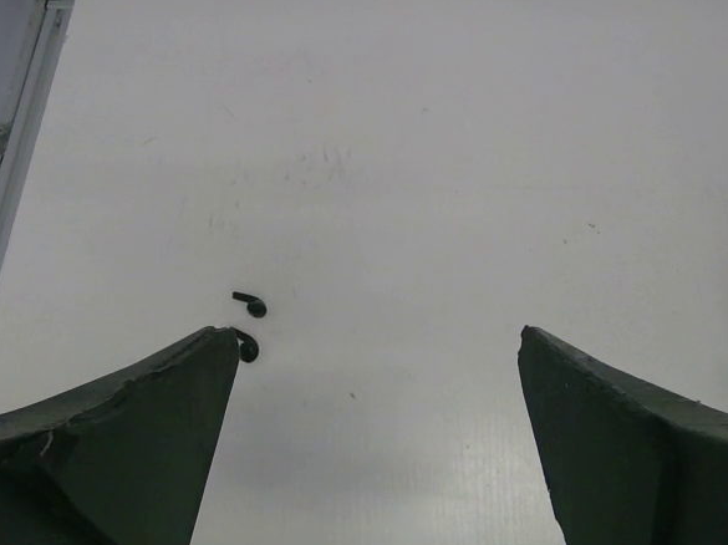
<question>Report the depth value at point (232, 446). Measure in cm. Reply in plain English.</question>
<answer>It's roughly 34.7 centimeters from the lens.</answer>
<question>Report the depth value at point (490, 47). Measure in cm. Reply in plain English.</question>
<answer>It's roughly 46.0 centimeters from the lens.</answer>
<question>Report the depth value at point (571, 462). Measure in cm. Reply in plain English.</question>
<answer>It's roughly 10.6 centimeters from the lens.</answer>
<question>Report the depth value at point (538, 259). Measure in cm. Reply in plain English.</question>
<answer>It's roughly 38.7 centimeters from the lens.</answer>
